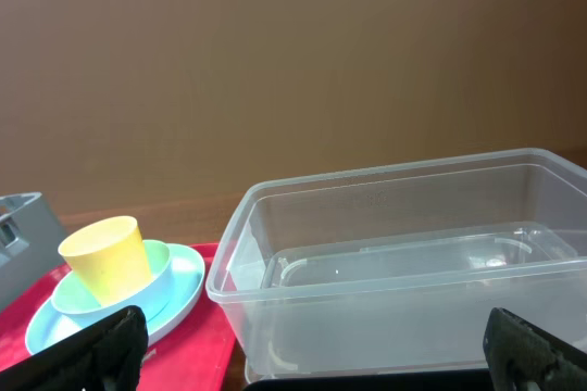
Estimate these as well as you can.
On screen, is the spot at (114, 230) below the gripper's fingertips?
No.
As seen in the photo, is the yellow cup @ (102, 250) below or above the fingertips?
In the photo, the yellow cup @ (102, 250) is above the fingertips.
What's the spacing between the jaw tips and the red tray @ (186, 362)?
Around 26.9 cm, I'd say.
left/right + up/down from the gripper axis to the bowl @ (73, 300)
Move 24.6 cm left and 17.3 cm down.
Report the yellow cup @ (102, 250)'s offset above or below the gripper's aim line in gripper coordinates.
The gripper should go 11.6 cm down.
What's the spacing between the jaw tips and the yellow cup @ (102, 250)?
Around 31.4 cm, I'd say.
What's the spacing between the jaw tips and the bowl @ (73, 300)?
Around 36.3 cm, I'd say.
